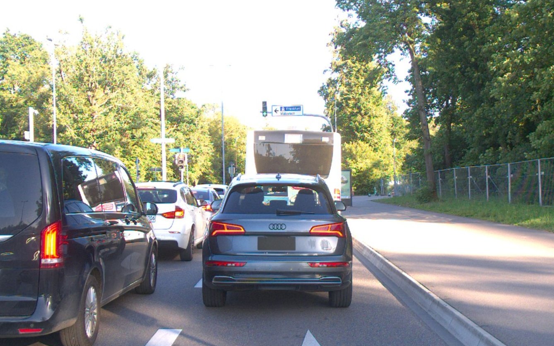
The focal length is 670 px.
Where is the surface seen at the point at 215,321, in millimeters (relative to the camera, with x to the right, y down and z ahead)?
(-698, 1611, 7592)

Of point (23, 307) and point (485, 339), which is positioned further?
point (485, 339)

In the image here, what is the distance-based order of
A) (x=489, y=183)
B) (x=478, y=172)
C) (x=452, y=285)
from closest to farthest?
(x=452, y=285) < (x=489, y=183) < (x=478, y=172)

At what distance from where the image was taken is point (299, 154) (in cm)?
1711

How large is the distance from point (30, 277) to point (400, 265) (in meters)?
7.18

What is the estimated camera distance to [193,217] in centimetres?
1351

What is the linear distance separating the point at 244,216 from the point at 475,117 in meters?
30.0

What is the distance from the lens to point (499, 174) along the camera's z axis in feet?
111

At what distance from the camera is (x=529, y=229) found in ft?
58.2

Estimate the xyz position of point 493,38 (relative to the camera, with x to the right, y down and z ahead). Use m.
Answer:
(12.32, -7.33, 37.82)

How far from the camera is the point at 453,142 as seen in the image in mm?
51670

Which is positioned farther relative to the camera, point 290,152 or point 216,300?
point 290,152

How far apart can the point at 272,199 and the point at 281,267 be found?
0.76 metres

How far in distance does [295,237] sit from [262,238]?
378mm

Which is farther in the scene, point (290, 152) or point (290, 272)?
point (290, 152)

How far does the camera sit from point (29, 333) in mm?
5348

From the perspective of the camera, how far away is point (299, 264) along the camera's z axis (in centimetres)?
760

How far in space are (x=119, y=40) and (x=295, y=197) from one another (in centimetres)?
6073

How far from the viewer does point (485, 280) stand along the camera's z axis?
9205 mm

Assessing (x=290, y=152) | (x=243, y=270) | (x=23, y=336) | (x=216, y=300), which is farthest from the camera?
(x=290, y=152)

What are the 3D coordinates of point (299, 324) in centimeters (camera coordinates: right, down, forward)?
(25, 161, 745)

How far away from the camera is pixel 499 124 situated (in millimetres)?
34837

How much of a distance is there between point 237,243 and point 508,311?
10.0 feet
